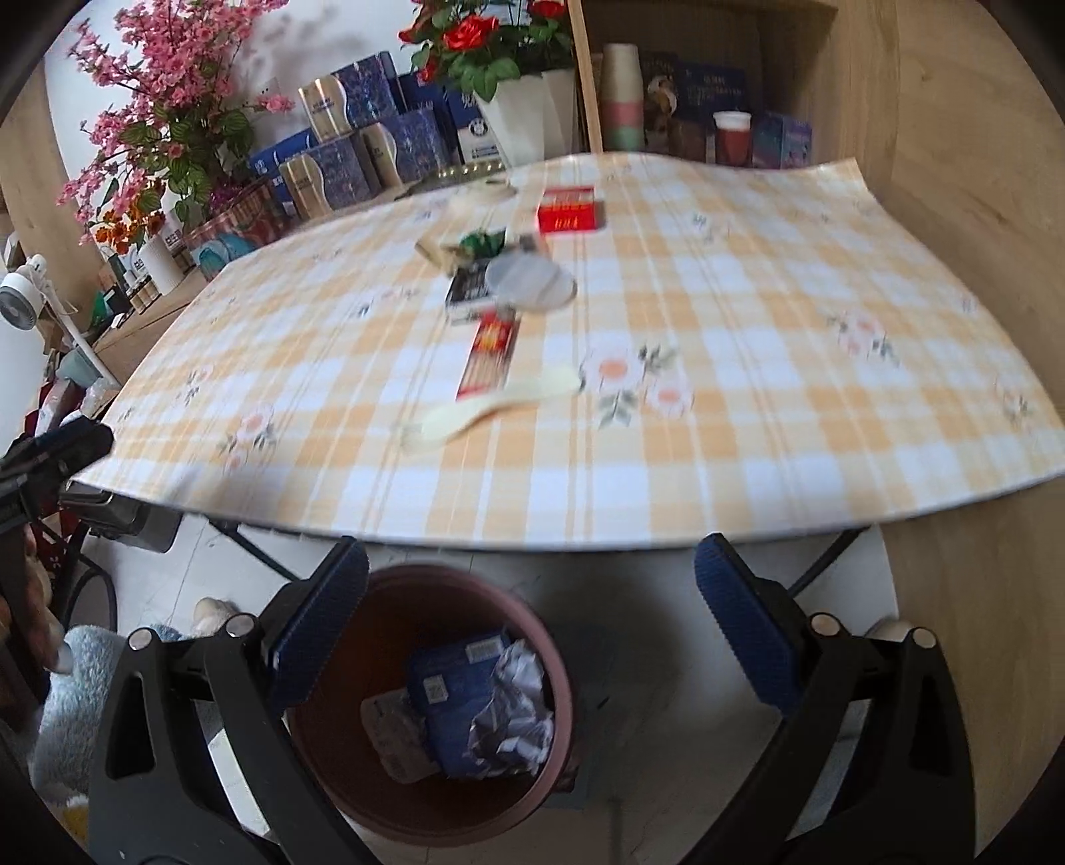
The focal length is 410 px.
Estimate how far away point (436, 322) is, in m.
0.303
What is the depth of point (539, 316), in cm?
28.5
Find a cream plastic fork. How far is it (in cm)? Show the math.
Pixel: (452, 418)
Opposite edges: (400, 440), (578, 372)
Size in pixels = sqrt((578 - 400)^2 + (440 - 372)^2) = 191 px
Real size: about 11.2 cm
Depth = focal length * real size / size in pixels = 410 * 11.2 / 191 = 24.0 cm
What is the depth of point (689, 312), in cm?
26.5
